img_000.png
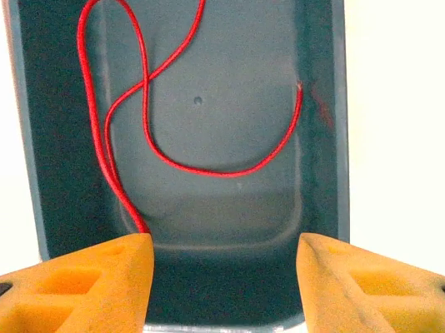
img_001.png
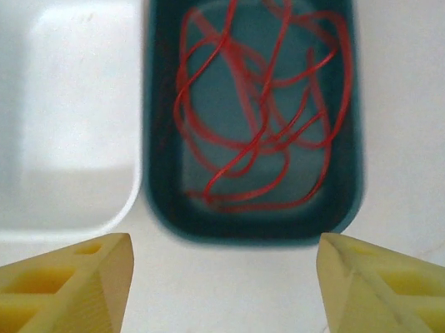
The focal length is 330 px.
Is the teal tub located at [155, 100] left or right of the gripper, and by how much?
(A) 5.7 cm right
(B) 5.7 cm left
B
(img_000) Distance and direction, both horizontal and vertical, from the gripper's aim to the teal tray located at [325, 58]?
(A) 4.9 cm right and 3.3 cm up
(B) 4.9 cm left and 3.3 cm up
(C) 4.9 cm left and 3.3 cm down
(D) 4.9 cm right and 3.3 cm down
A
